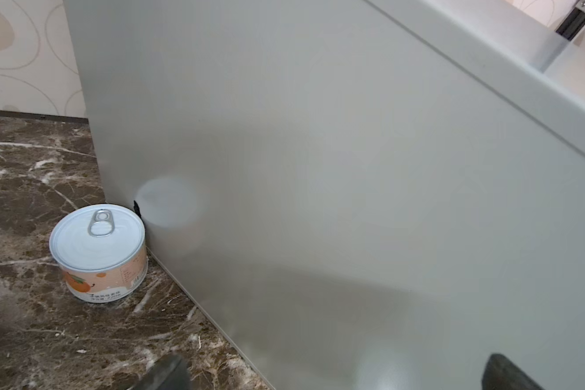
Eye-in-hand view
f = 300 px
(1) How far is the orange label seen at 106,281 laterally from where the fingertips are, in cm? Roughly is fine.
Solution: 22 cm left
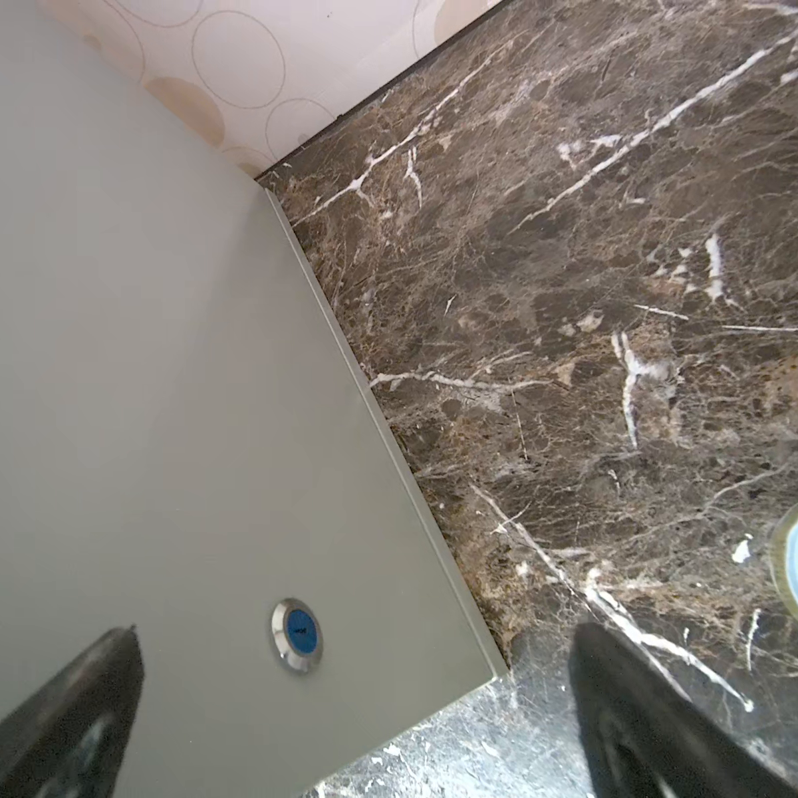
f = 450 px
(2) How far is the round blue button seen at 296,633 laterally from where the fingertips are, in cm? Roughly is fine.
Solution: 2 cm left
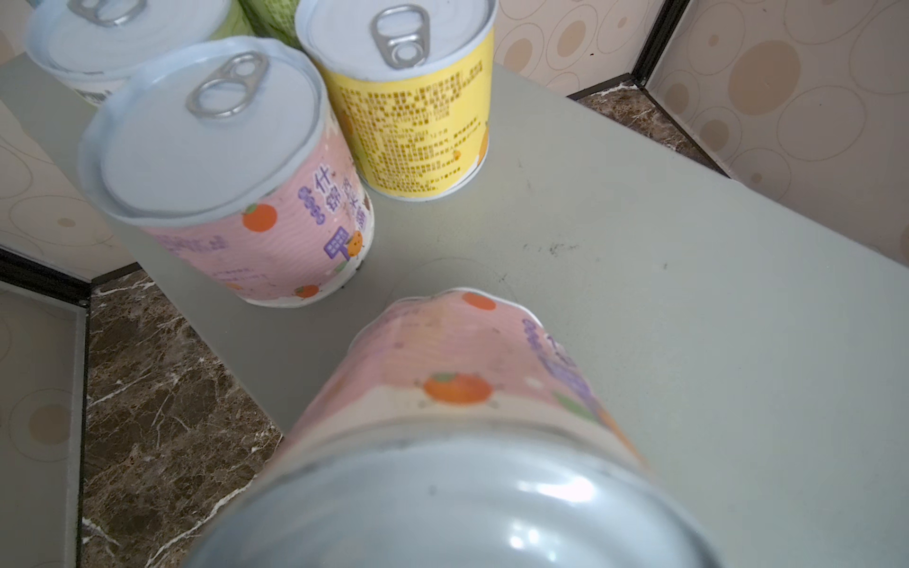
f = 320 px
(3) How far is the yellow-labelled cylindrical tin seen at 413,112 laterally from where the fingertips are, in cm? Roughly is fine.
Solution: 1 cm left
